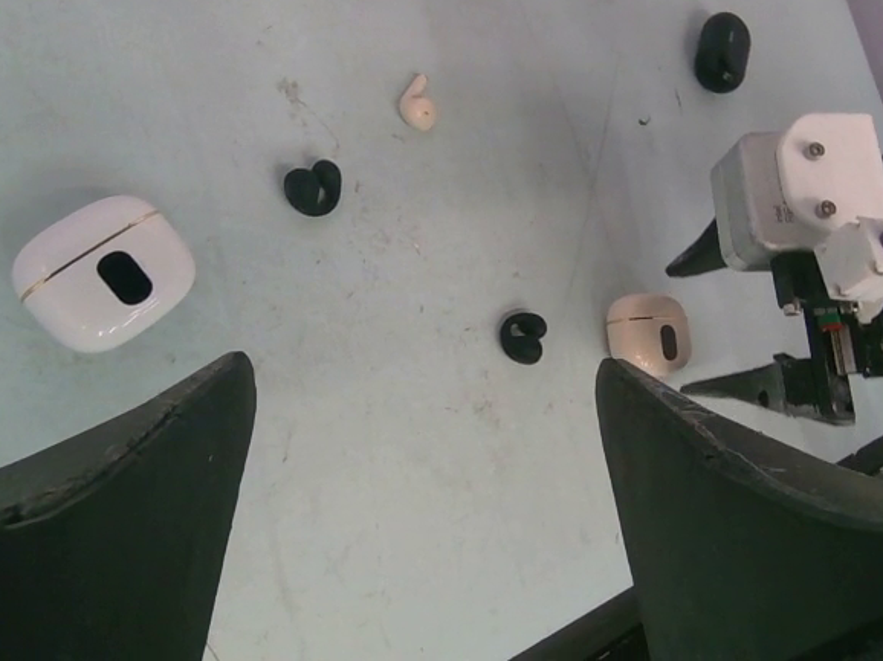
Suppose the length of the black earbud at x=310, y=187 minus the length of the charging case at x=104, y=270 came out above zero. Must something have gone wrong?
yes
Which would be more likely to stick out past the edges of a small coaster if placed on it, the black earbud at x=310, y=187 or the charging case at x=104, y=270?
the charging case
